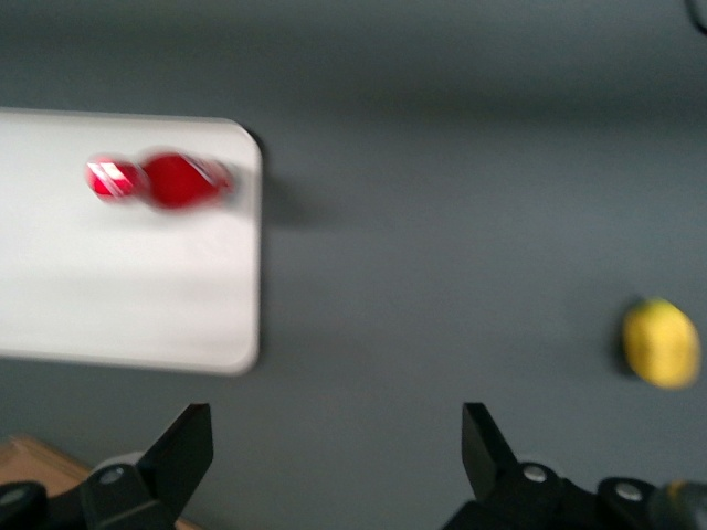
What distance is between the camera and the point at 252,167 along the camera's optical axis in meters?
0.436

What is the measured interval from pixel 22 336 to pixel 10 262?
0.085 m

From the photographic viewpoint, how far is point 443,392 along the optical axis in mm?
471

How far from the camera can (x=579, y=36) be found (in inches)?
16.06

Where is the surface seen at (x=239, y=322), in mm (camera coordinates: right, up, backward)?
(-130, -62, -463)

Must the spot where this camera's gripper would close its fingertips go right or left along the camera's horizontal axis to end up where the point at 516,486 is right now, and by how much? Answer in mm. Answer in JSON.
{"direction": "right", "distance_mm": 44}

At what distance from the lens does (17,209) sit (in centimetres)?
45.3

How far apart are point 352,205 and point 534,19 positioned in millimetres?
251

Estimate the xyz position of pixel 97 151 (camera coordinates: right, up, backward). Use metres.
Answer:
(-0.272, 0.119, -0.440)

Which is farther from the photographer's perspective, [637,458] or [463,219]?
[637,458]

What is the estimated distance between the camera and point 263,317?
46.5cm

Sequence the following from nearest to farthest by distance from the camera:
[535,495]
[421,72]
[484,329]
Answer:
[535,495], [421,72], [484,329]

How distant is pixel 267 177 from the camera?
17.37 inches

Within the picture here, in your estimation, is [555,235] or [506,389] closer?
[555,235]

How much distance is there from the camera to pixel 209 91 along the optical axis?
1.407ft

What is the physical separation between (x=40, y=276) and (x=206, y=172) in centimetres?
26.9

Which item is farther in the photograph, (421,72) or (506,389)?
(506,389)

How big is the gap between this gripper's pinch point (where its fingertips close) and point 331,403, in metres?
0.340

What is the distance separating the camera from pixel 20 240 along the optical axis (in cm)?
45.8

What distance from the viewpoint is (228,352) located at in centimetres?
46.9

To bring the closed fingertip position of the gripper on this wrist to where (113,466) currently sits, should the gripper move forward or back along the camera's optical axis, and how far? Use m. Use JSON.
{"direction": "back", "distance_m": 0.055}

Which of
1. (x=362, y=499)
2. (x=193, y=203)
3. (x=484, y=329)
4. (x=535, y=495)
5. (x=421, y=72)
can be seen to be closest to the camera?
(x=535, y=495)

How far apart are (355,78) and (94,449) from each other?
0.514 metres

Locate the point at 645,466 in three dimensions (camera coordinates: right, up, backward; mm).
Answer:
(325, -228, -477)

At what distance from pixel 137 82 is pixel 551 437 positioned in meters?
0.586

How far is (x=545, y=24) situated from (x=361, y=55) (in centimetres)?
17.9

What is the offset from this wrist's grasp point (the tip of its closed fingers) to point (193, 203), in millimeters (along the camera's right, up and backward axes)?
(-123, 103, -188)
